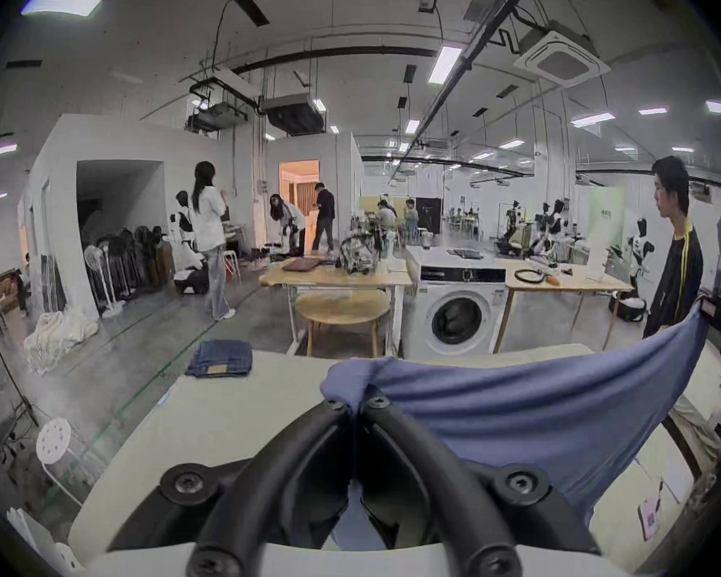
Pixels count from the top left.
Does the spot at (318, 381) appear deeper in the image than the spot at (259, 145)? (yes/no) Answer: No
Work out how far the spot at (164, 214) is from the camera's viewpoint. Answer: Roughly 328 centimetres.
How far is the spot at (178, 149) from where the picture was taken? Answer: Around 325 centimetres.
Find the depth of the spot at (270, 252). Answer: 343 centimetres, roughly.
